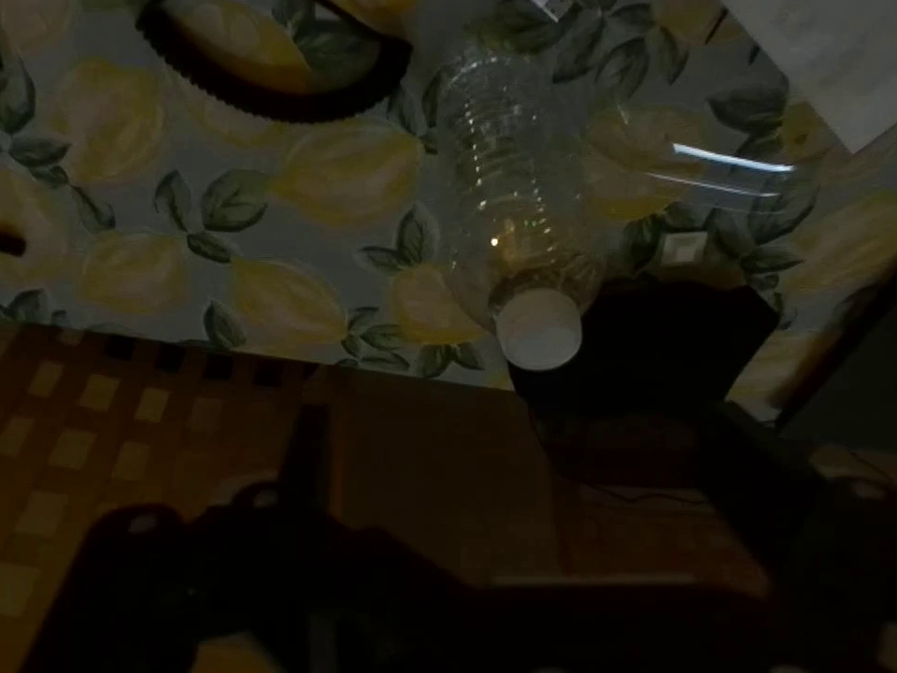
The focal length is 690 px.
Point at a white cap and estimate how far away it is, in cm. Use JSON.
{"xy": [537, 321], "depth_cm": 22.3}
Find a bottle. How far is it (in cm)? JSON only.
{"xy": [524, 269], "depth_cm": 23.1}
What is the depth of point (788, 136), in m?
0.374
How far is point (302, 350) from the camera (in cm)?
50.4
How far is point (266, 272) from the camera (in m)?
0.454
